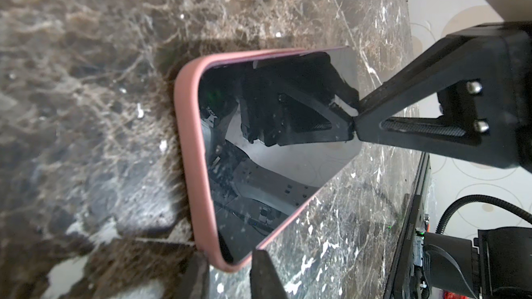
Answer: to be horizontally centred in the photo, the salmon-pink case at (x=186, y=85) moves right.
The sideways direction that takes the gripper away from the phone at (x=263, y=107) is left.
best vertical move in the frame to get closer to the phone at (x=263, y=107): up
